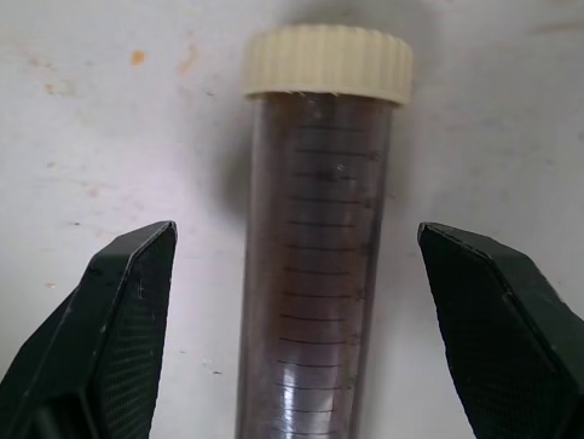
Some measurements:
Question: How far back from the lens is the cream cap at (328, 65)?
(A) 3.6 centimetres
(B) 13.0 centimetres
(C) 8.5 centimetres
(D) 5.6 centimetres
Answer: C

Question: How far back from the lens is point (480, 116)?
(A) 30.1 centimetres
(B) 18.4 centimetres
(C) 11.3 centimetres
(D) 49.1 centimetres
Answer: C

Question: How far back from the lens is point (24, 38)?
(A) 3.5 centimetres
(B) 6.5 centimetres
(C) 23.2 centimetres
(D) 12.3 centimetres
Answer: D

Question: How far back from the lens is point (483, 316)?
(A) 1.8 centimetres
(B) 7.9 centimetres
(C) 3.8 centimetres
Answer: B

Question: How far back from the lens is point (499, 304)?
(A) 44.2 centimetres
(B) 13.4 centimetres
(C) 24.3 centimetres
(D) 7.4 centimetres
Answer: D

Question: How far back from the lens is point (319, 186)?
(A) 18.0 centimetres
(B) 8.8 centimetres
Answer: B

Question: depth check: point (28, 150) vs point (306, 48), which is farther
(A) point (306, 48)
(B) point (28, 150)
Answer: B

